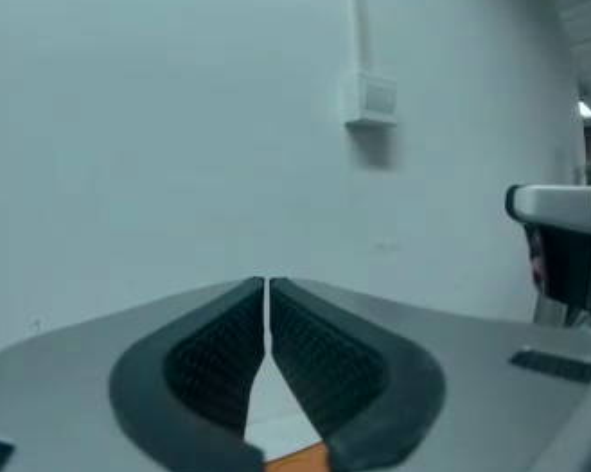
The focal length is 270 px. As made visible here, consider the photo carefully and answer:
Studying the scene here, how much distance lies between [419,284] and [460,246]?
0.529 feet

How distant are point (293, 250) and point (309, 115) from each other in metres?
0.217

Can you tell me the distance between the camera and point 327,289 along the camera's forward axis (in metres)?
0.480

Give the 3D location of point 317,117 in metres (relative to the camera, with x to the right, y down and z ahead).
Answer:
(0.039, -0.188, 0.409)

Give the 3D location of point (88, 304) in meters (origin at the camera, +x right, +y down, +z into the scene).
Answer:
(-0.275, 0.112, 0.323)

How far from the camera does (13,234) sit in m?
0.257

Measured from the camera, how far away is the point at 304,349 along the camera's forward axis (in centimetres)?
10.4

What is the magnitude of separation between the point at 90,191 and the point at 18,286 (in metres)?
0.178

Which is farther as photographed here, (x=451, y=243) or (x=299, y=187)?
(x=451, y=243)

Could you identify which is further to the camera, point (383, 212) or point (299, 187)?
point (383, 212)

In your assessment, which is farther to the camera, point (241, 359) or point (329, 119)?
point (329, 119)

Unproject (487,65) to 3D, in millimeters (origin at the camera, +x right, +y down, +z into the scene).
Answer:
(596, -453, 623)

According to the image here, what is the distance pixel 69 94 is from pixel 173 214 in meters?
0.221

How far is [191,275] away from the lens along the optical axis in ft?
1.234

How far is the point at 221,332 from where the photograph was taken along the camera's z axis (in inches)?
3.58

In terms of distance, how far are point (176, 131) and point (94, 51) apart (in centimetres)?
16.9

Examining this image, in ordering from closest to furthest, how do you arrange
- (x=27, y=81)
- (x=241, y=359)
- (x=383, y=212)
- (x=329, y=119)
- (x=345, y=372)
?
(x=345, y=372) < (x=241, y=359) < (x=27, y=81) < (x=329, y=119) < (x=383, y=212)

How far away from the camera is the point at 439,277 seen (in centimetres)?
62.1

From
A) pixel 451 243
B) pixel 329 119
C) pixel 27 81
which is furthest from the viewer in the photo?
pixel 451 243

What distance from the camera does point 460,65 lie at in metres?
0.561

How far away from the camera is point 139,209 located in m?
0.325

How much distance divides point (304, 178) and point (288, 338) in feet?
1.095

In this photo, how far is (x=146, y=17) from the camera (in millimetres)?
259
